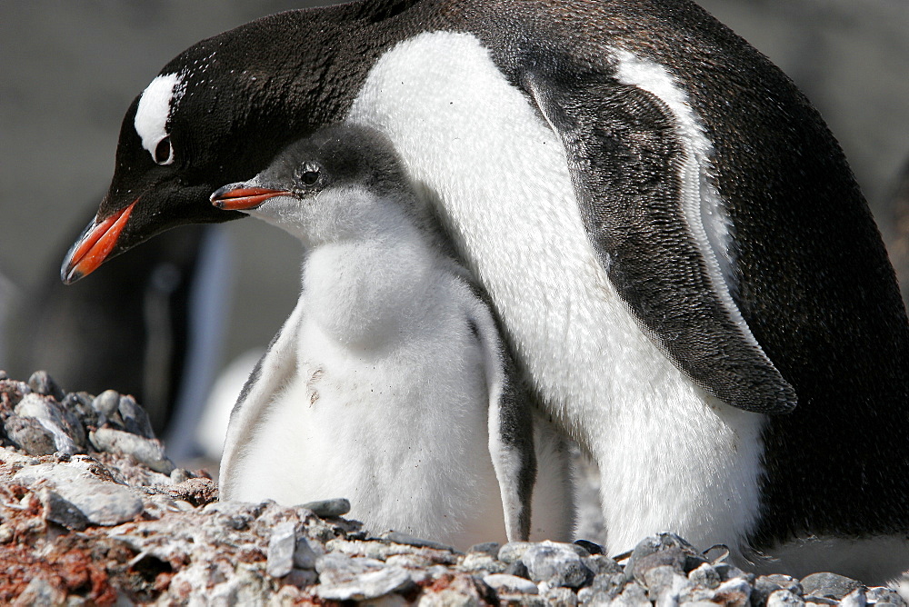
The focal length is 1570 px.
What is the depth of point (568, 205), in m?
0.851
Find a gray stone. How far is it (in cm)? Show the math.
Position in the image: (86, 492)
Edges: (23, 468), (138, 513)
Apparent size = sqrt((138 - 23)^2 + (513 - 468)^2) = 123 px
True size: about 6.1 cm
Distance = focal length * true size / apparent size = 1570 * 6.1 / 123 = 77.9 cm
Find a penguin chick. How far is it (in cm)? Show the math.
Position in the image: (385, 366)
Edges: (287, 148), (465, 544)
Apparent size = sqrt((465 - 287)^2 + (544 - 148)^2) = 434 px
True size: about 24.2 cm
Distance = focal length * true size / apparent size = 1570 * 24.2 / 434 = 87.5 cm
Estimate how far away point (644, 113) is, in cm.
83.7
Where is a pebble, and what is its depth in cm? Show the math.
Position in the image: (133, 448)
Edges: (90, 432), (175, 466)
Apparent size = sqrt((175 - 90)^2 + (466 - 432)^2) = 92 px
True size: about 6.2 cm
Distance = focal length * true size / apparent size = 1570 * 6.2 / 92 = 105.8 cm
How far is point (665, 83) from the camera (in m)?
0.859
